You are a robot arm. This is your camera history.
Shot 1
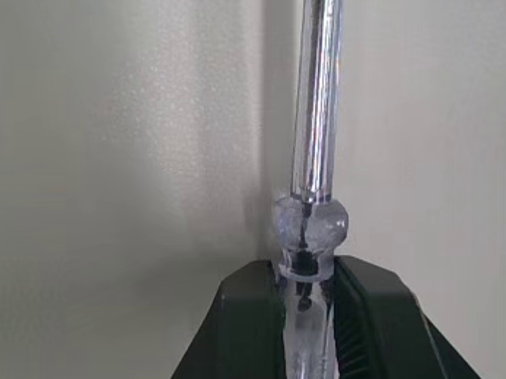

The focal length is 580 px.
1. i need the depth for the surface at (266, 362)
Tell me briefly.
That's 6.6 cm.
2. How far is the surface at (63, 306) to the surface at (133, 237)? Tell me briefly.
I get 1.5 cm.
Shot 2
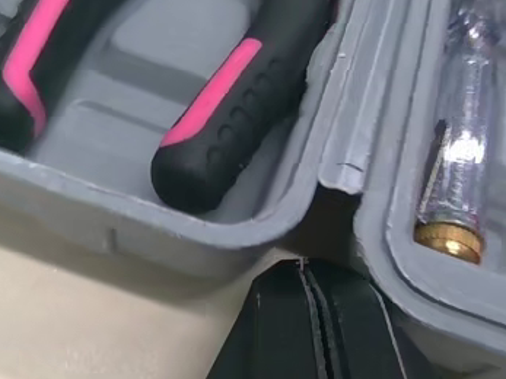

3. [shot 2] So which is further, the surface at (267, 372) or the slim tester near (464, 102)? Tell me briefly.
I think the slim tester near (464, 102).
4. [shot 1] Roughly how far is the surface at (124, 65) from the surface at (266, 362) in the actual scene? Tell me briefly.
Roughly 4.6 cm.
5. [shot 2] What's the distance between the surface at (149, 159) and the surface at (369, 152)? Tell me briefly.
About 3.9 cm apart.
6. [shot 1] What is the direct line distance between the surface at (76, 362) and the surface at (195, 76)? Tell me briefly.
Around 4.8 cm.
